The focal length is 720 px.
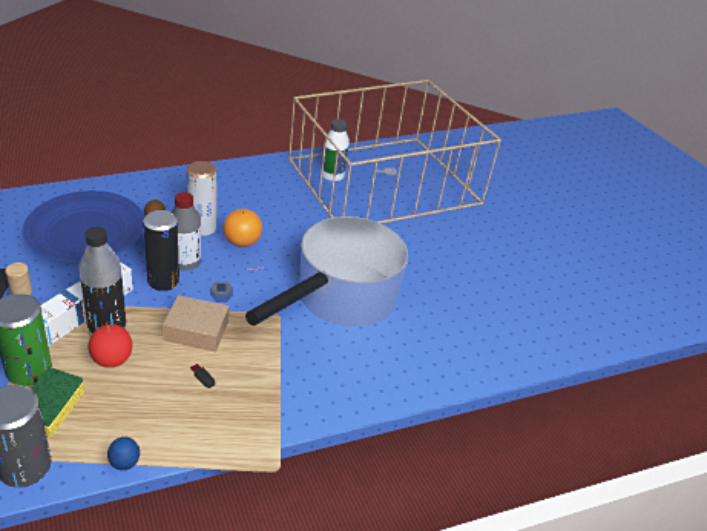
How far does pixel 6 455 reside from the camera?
80.5 cm

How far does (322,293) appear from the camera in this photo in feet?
3.69

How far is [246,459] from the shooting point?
935 millimetres

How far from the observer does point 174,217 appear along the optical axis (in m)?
1.10

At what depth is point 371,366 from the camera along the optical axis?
1.10 m

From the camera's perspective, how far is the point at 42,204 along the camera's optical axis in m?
1.26

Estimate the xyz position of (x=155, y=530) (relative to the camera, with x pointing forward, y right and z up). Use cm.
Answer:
(156.5, -43.7, -58.6)

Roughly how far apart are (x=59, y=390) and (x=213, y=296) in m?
0.30

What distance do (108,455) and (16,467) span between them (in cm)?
11.0

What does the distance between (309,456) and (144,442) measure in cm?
89.1

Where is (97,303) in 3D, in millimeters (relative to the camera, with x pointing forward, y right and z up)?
(999, -368, -55)

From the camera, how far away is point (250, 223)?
1.24 metres

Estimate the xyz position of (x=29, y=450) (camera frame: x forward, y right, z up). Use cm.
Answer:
(81.7, -38.3, -22.1)

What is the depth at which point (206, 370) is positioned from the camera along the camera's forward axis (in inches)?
40.43

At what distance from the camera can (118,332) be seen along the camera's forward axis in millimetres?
997
